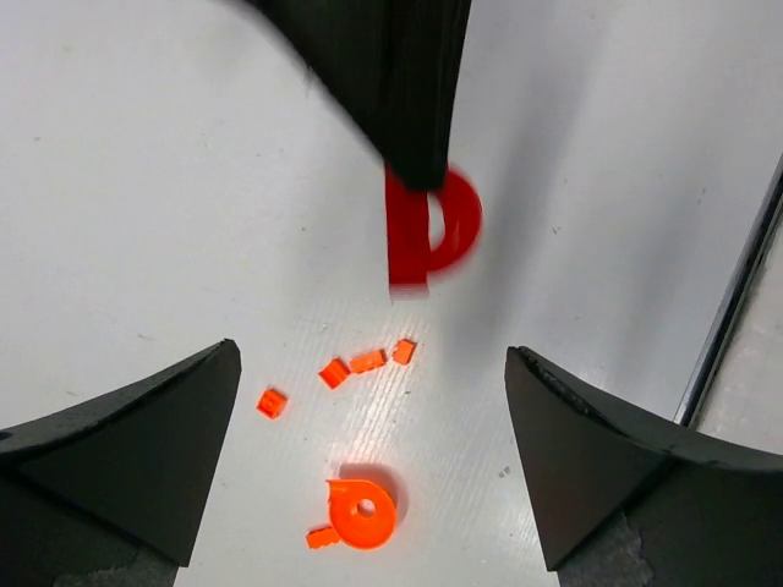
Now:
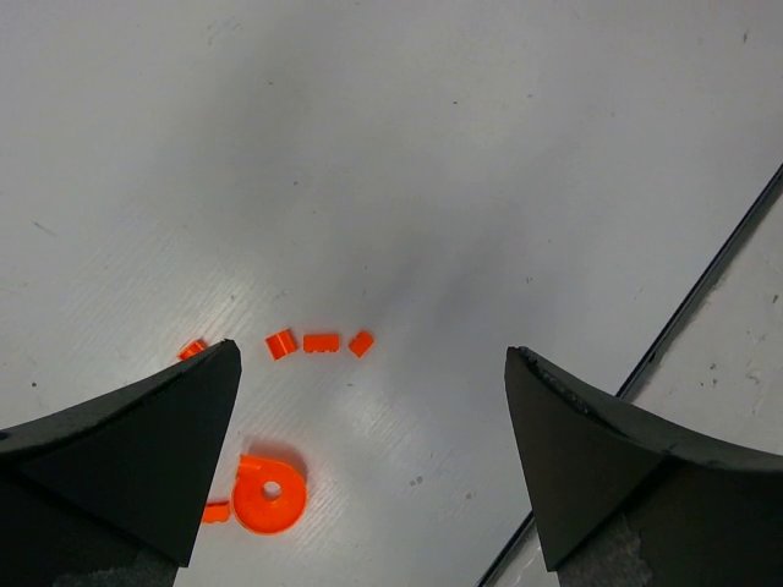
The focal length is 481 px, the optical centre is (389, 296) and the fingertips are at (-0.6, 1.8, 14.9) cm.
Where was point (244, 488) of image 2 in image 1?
[339, 510]
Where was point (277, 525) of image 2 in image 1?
[375, 539]
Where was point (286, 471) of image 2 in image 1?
[373, 488]
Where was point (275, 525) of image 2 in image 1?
[374, 539]
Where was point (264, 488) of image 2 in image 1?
[358, 507]
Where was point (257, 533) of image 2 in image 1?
[361, 549]
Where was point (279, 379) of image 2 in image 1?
[344, 405]
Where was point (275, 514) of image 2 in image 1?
[372, 529]
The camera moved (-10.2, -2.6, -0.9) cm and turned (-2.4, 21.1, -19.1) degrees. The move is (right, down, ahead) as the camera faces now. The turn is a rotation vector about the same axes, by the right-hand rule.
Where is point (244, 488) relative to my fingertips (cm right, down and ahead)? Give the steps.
Same point in image 1: (339, 510)
Lens distortion: small
Corrected for the turn = (339, 510) rotated by (2.4, -21.1, 19.1) degrees = (72, 452)
Parallax in x = 72 - 244 = -172 px
Pixels from centre = 72 - 389 = -317 px
Depth = (focal length * move right - pixels from centre * move ahead) / parallax = (481 * (-10.2) - (-317) * (-0.9)) / (-172) = (-4906.2 - 285.3) / (-172) = -5191.5 / (-172) = 30.2 cm
Right of the camera ~ -9.2 cm
Down from the camera ~ 12.2 cm
Offset = (right, down, depth) - fingertips = (-9.2, 12.2, 30.2) - (-0.6, 1.8, 14.9) = (-8.6, 10.4, 15.3) cm
Between the fingers? no
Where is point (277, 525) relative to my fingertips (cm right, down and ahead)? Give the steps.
Same point in image 1: (375, 539)
Lens distortion: small
Corrected for the turn = (375, 539) rotated by (2.4, -21.1, 19.1) degrees = (106, 490)
Parallax in x = 106 - 277 = -171 px
Pixels from centre = 106 - 389 = -283 px
Depth = (focal length * move right - pixels from centre * move ahead) / parallax = (481 * (-10.2) - (-283) * (-0.9)) / (-171) = (-4906.2 - 254.7) / (-171) = -5160.9 / (-171) = 30.2 cm
Right of the camera ~ -7.2 cm
Down from the camera ~ 14.5 cm
Offset = (right, down, depth) - fingertips = (-7.2, 14.5, 30.2) - (-0.6, 1.8, 14.9) = (-6.6, 12.7, 15.3) cm
Between the fingers? no
